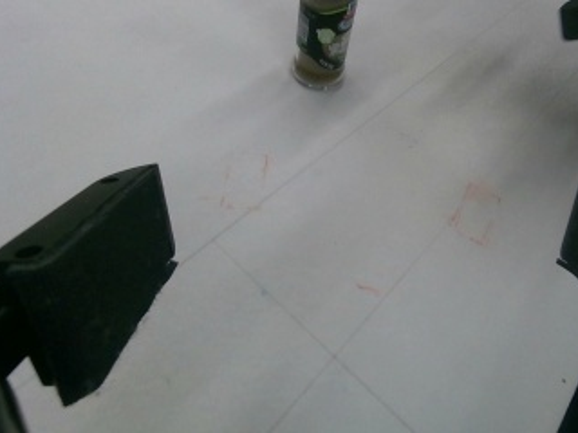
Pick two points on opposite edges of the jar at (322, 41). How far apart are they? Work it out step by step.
Real span: about 3.5 cm
Endpoints: (297, 38), (348, 45)
Span in the image = sqrt((348 - 297)^2 + (45 - 38)^2) = 51 px
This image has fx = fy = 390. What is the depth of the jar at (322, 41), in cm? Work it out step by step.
Distance = focal length * real span / span in the image = 390 * 3.5 / 51 = 26.8 cm
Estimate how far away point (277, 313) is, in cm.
20.4
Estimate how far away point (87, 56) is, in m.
0.274
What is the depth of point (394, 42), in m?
0.346
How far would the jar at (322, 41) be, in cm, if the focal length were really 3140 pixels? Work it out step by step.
Distance = focal length * real span / span in the image = 3140 * 3.5 / 51 = 215.5 cm
